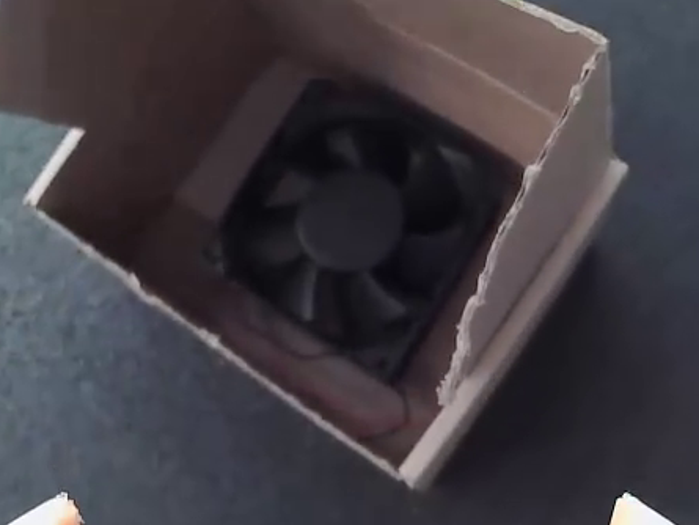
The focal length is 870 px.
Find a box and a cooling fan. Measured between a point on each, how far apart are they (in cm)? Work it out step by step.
Box: at (170, 85), depth ≈ 32.3 cm
Cooling fan: at (355, 223), depth ≈ 33.5 cm
Difference in the image plane ≈ 9.3 cm
Depth difference = 33.5 - 32.3 = 1.2 cm
Distance = √(difference in the image plane² + depth difference²) = √(9.3² + 1.2²) = 9.4 cm
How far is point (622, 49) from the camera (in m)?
0.362
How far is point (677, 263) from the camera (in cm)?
34.7
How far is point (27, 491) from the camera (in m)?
0.382
